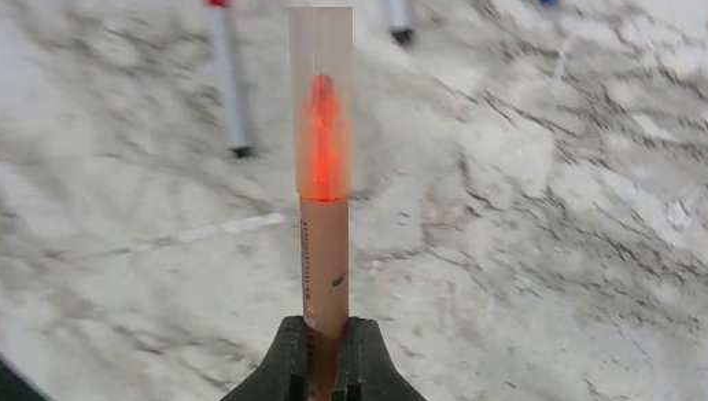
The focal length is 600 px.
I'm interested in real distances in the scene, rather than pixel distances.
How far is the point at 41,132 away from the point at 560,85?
26.9 cm

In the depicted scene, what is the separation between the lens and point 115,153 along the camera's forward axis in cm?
31.7

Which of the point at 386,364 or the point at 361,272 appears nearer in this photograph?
the point at 386,364

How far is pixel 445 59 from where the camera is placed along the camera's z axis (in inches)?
10.57

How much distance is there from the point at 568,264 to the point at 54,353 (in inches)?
11.09

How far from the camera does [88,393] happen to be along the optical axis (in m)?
0.327

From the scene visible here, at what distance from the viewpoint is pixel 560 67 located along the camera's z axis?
25.5 centimetres

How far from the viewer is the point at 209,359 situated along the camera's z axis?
30.5 cm

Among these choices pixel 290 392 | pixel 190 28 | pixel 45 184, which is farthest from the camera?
pixel 45 184

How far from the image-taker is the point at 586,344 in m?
0.253

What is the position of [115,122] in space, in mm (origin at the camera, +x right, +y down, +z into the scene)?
(-124, -40, 317)

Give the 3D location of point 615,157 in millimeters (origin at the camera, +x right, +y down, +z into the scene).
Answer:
(109, -18, 249)

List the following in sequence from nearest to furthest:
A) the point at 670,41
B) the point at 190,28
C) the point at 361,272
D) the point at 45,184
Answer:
the point at 670,41 < the point at 361,272 < the point at 190,28 < the point at 45,184

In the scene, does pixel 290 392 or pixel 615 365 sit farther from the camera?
pixel 615 365

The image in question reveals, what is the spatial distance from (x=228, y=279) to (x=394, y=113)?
0.117 m

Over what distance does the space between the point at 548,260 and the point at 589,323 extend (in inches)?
1.28

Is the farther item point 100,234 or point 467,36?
point 100,234

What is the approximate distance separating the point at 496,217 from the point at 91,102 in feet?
0.715

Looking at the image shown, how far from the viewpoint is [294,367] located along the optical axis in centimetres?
10.4

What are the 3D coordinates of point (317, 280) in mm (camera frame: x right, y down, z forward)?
(-8, 19, 137)

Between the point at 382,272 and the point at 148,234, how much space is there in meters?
0.127

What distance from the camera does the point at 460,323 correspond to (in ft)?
0.881

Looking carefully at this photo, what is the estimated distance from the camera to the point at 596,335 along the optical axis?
0.827 ft
